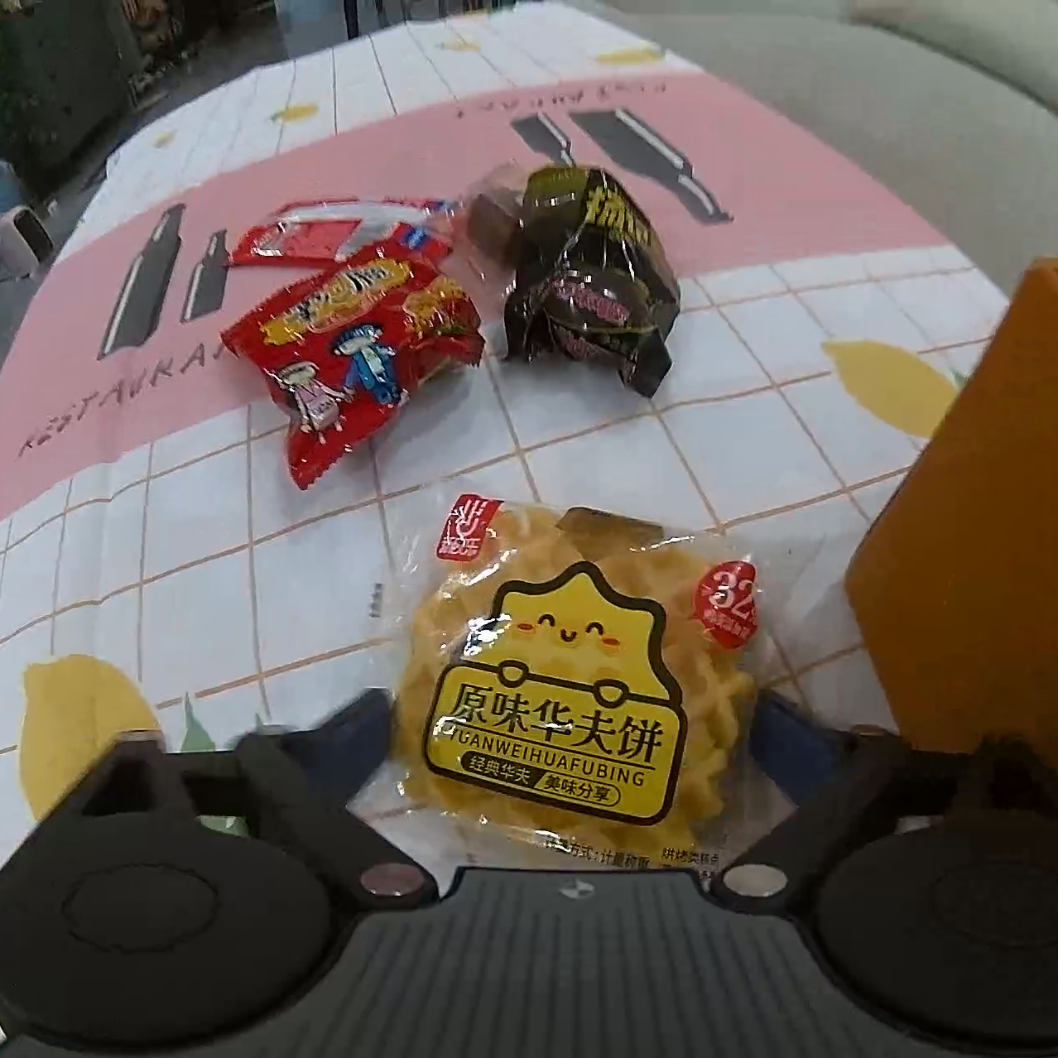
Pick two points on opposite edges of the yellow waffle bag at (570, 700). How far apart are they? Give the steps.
True size ≈ 7.5 cm
Opposite edges: (554, 848), (592, 510)
Size in pixels = sqrt((592 - 554)^2 + (848 - 510)^2) = 340 px
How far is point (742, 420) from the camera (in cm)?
19.3
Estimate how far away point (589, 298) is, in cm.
18.5
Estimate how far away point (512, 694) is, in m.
0.12
